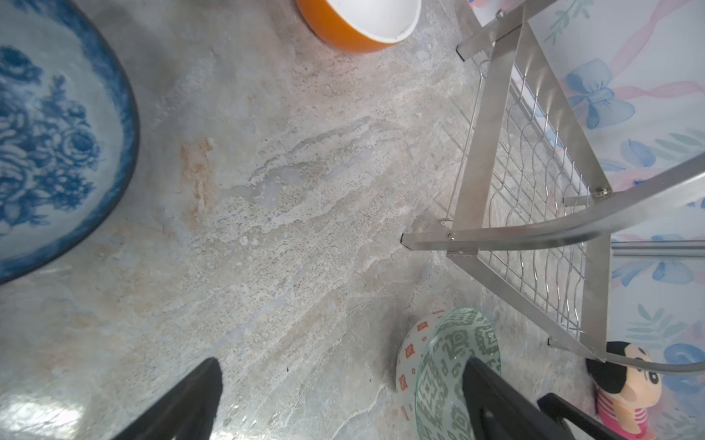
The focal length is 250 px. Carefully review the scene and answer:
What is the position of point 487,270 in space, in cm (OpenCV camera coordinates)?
(11.9, 4.3, 22.5)

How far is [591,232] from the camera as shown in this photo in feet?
0.493

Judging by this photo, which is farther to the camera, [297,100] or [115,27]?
[297,100]

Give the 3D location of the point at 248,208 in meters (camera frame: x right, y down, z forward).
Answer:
(-0.075, -0.007, 0.179)

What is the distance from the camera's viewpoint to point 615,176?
57.2 cm

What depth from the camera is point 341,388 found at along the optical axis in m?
0.209

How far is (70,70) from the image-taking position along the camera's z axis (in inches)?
4.36

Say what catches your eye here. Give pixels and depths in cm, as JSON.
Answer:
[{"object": "blue floral bowl", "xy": [50, 144], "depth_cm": 11.6}]

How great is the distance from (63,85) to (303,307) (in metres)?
0.177

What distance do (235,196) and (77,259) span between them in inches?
3.37

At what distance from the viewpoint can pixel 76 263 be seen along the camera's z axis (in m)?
0.128

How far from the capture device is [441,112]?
12.46 inches

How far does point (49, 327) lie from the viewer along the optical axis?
120 mm

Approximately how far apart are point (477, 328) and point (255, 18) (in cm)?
31.7

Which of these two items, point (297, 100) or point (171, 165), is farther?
point (297, 100)

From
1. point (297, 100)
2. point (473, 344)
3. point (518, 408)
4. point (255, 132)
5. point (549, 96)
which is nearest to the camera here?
point (518, 408)

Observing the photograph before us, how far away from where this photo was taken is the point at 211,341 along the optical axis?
159 millimetres

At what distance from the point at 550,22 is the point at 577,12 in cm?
3.0
